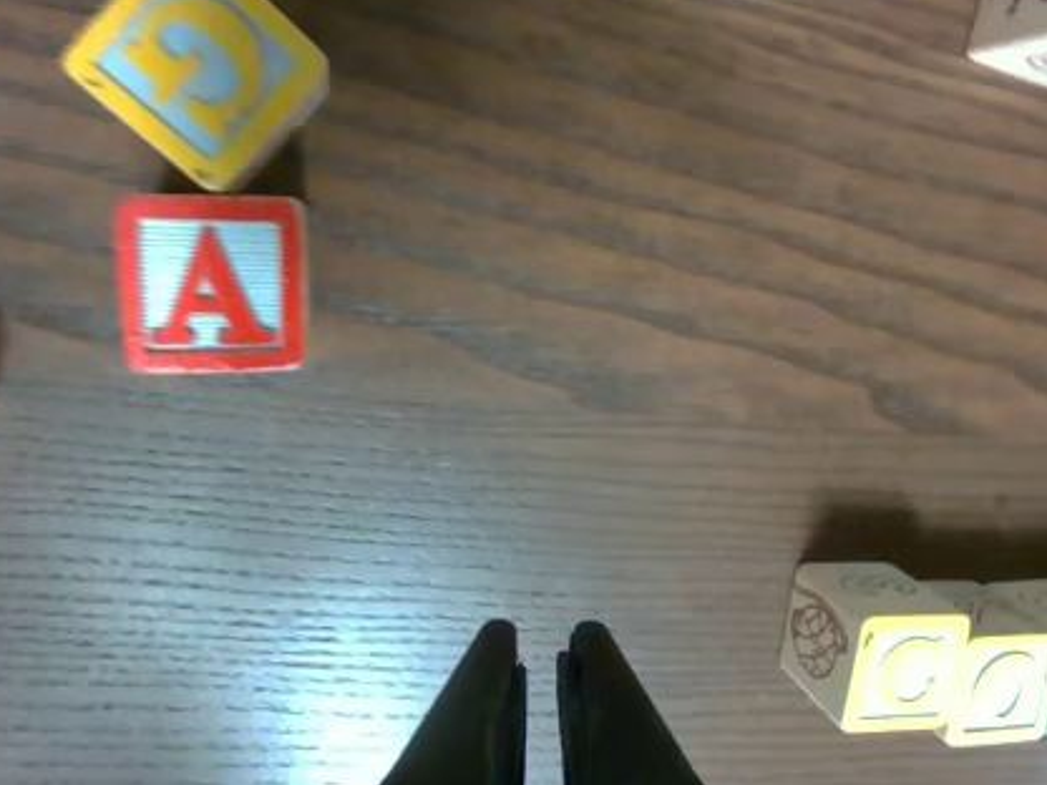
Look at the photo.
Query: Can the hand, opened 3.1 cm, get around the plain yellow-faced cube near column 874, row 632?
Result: No.
